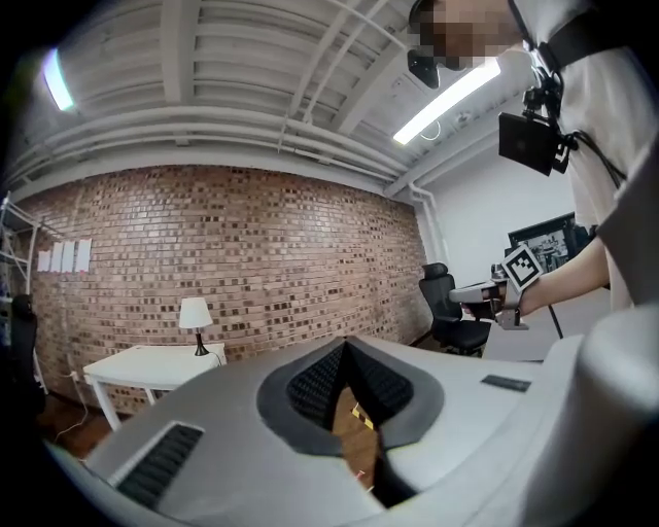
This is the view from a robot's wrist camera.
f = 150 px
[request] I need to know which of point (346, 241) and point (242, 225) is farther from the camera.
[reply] point (346, 241)
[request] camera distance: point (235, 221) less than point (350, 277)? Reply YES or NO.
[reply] YES
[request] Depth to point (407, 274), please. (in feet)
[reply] 7.0 feet
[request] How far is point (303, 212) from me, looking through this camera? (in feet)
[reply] 5.0 feet
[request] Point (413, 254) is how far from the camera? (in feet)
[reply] 7.6 feet
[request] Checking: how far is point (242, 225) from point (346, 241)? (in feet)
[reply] 3.5 feet
